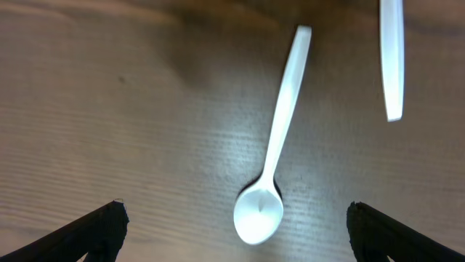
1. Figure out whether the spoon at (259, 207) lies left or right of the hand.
Right.
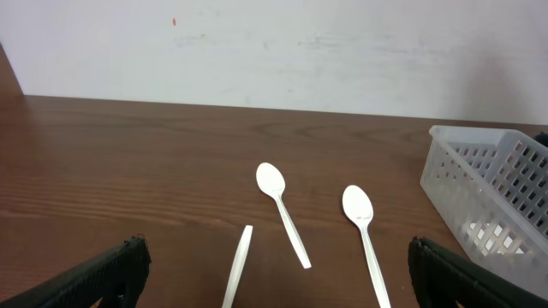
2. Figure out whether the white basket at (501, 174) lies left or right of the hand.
Right.
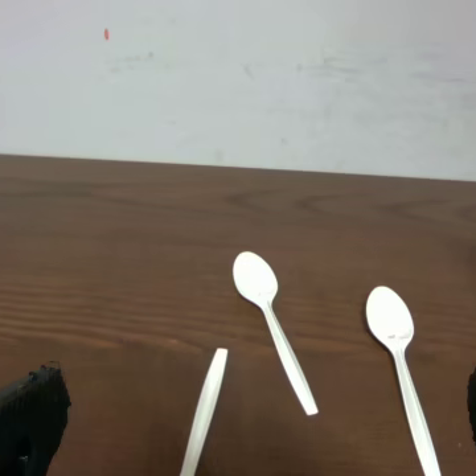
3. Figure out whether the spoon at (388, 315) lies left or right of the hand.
Right.
